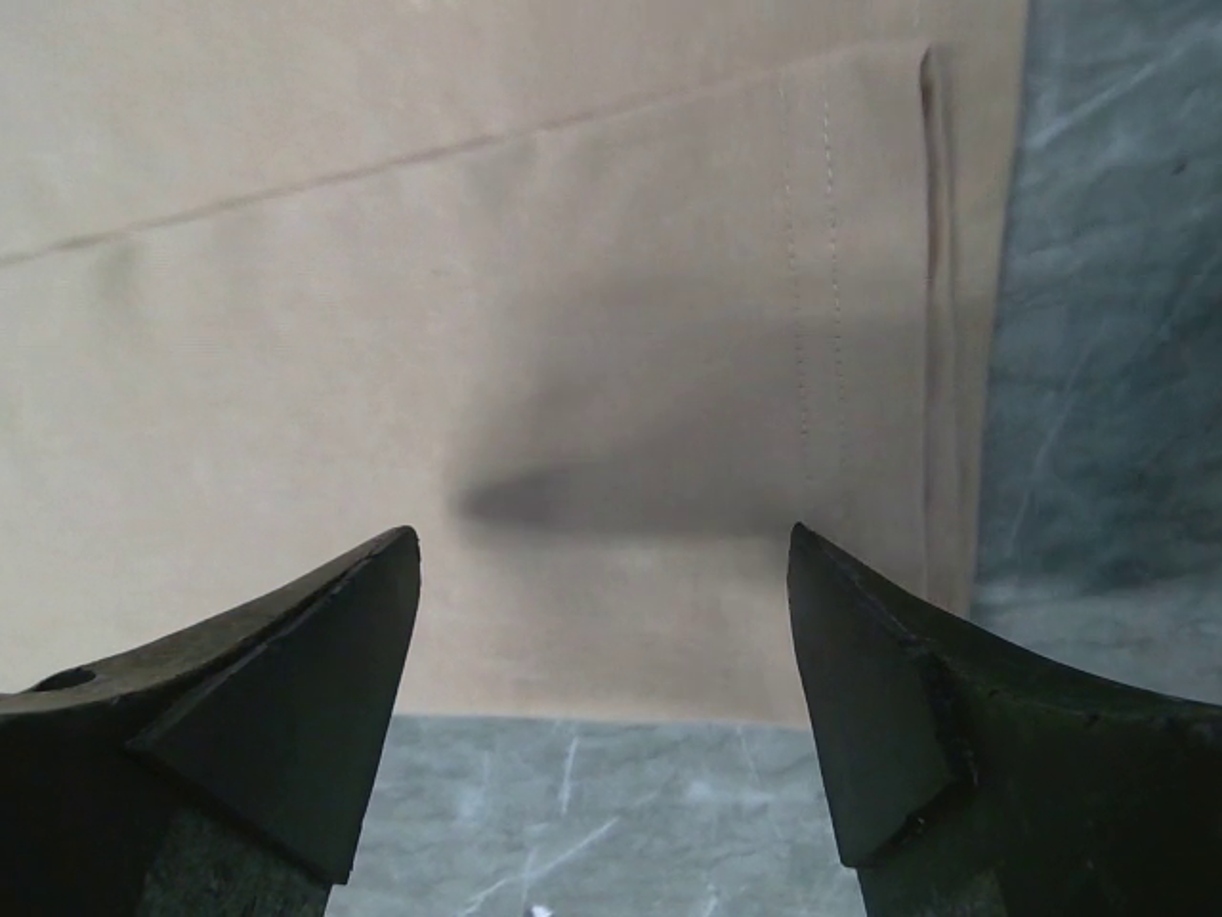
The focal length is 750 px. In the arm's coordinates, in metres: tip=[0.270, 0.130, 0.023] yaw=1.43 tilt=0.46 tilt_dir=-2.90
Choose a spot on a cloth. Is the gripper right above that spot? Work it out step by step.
Cloth: pixel (316, 314)
Going straight down, the gripper lands at: (612, 516)
Error right in the picture ≈ -0.059 m
Error up in the picture ≈ 0.041 m
Picture right, in the arm's axes = (cos(yaw), sin(yaw)) = (cos(1.43), sin(1.43)) = (0.140, 0.990)
Picture up, in the arm's axes = (-sin(yaw), cos(yaw)) = (-0.990, 0.140)
Move = error right × picture right + error up × picture up = -0.059 × (0.140, 0.990) + 0.041 × (-0.990, 0.140) = (-0.049, -0.053) m
Goal = tip + move = (0.270, 0.130) + (-0.049, -0.053) = (0.221, 0.077) m
Length of the move = √((-0.049)² + (-0.053)²) = 0.072 m
Lined up (within 0.02 m)? 0.072 ≥ 0.02, so no
